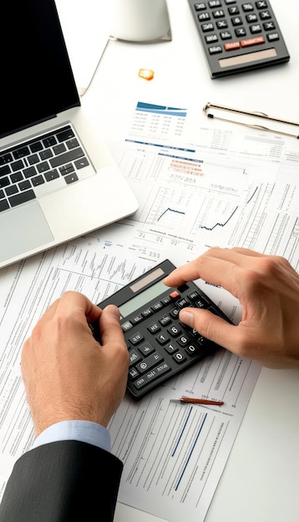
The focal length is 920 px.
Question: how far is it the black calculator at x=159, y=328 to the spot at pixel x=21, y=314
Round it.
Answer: 16 centimeters.

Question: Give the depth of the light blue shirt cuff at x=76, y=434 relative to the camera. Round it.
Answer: 90 centimeters.

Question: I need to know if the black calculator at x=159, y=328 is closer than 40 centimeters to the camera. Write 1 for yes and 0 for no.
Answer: 0

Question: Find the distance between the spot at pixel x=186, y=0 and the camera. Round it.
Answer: 123 centimeters.

